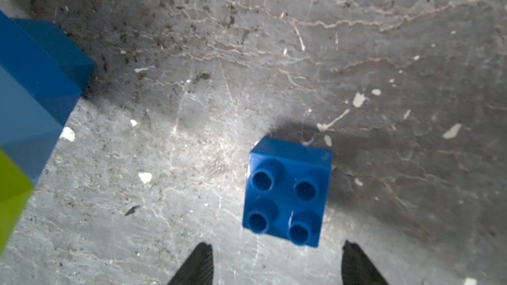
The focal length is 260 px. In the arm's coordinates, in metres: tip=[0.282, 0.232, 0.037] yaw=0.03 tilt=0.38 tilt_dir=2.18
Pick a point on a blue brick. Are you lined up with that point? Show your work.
Blue brick: pixel (290, 168)
Spot straight below the gripper: (286, 244)
Error right in the image: about 0.001 m
Error up in the image: about 0.028 m
Image right, in the arm's axes = (cos(yaw), sin(yaw)) = (cos(0.03), sin(0.03)) = (1.000, 0.030)
Image up, in the arm's axes = (-sin(yaw), cos(yaw)) = (-0.030, 1.000)
Move = error right * image right + error up * image up = 0.001 * (1.000, 0.030) + 0.028 * (-0.030, 1.000) = (0.000, 0.028) m
Target = tip + move = (0.282, 0.232) + (0.000, 0.028) = (0.282, 0.260) m
Length of the move = sqrt(0.000^2 + 0.028^2) = 0.028 m
Lined up (within 0.02 m)? 0.028 >= 0.02, so no
